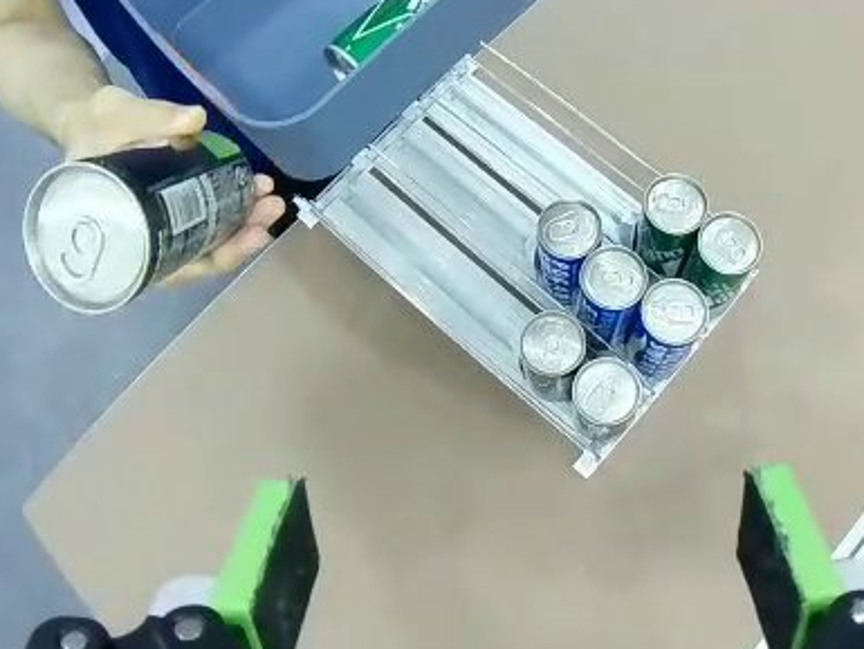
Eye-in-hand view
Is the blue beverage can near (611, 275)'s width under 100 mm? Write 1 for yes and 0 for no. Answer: 1
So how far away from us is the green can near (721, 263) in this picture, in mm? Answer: 611 mm
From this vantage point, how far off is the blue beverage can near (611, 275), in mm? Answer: 610 mm
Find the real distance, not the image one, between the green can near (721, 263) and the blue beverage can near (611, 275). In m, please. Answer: 0.086 m
